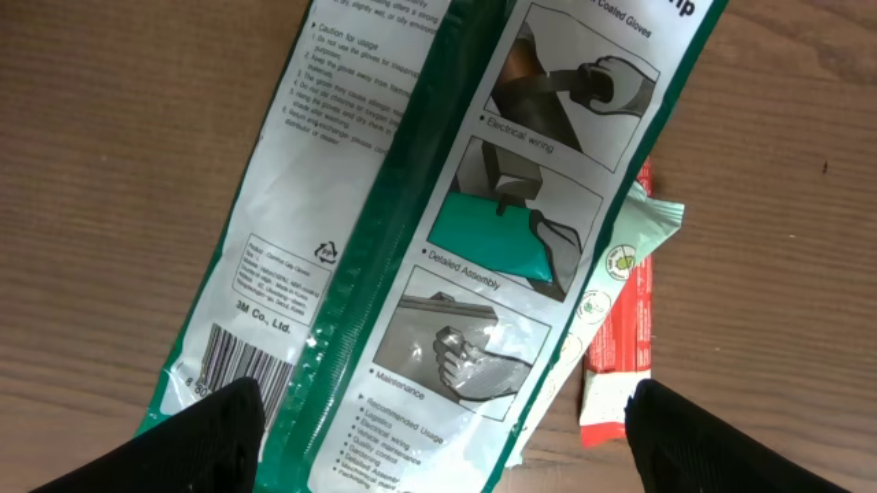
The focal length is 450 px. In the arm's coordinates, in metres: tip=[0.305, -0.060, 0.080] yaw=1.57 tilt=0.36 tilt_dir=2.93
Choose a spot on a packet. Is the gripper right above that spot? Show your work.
Packet: pixel (348, 301)
Going straight down, the gripper lands at: (425, 328)
Offset right in the image ≈ -0.027 m
Offset up in the image ≈ 0.008 m
Image right, in the arm's axes = (cos(yaw), sin(yaw)) = (cos(1.57), sin(1.57)) = (0.001, 1.000)
Image up, in the arm's axes = (-sin(yaw), cos(yaw)) = (-1.000, 0.001)
Move = offset right × image right + offset up × image up = -0.027 × (0.001, 1.000) + 0.008 × (-1.000, 0.001) = (-0.008, -0.027) m
Target = tip + move = (0.305, -0.060) + (-0.008, -0.027) = (0.297, -0.087) m
Length of the move = √((-0.008)² + (-0.027)²) = 0.028 m
Lined up (within 0.02 m)? 0.028 ≥ 0.02, so no
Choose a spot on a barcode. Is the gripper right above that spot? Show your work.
Barcode: pixel (236, 360)
Going straight down, the gripper lands at: (425, 328)
Offset right in the image ≈ -0.070 m
Offset up in the image ≈ -0.017 m
Image right, in the arm's axes = (cos(yaw), sin(yaw)) = (cos(1.57), sin(1.57)) = (0.001, 1.000)
Image up, in the arm's axes = (-sin(yaw), cos(yaw)) = (-1.000, 0.001)
Move = offset right × image right + offset up × image up = -0.070 × (0.001, 1.000) + (-0.017) × (-1.000, 0.001) = (0.017, -0.070) m
Target = tip + move = (0.305, -0.060) + (0.017, -0.070) = (0.322, -0.130) m
Length of the move = √(0.017² + (-0.070)²) = 0.072 m
Lined up (within 0.02 m)? 0.072 ≥ 0.02, so no
